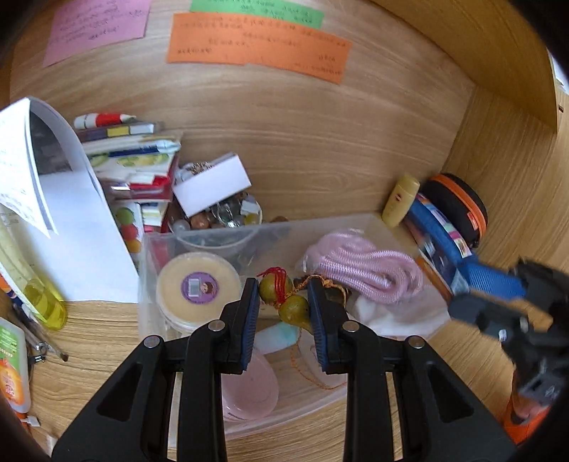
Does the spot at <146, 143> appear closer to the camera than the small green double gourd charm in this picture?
Nope
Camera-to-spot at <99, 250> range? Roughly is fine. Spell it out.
Thirteen centimetres
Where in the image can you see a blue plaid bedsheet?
Blue plaid bedsheet not found
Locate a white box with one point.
<212, 185>
